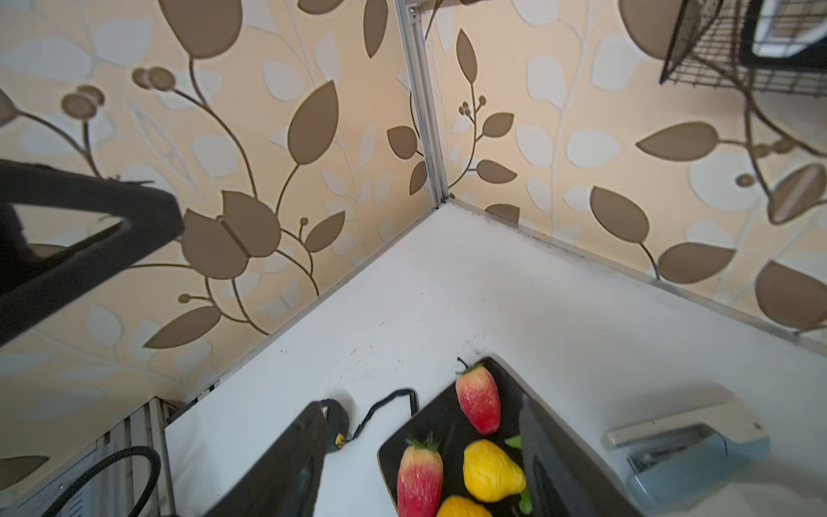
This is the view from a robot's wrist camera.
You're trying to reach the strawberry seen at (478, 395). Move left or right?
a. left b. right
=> b.
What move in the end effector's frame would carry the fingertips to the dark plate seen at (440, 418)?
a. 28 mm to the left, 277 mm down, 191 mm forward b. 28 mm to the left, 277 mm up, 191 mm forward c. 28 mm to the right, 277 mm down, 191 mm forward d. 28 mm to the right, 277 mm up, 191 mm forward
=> c.
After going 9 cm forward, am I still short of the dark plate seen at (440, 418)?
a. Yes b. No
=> a.
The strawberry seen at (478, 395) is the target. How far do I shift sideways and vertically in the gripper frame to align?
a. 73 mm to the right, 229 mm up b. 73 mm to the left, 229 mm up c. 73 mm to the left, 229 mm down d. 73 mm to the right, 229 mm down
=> d.
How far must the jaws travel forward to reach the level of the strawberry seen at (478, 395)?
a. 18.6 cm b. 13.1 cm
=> a.
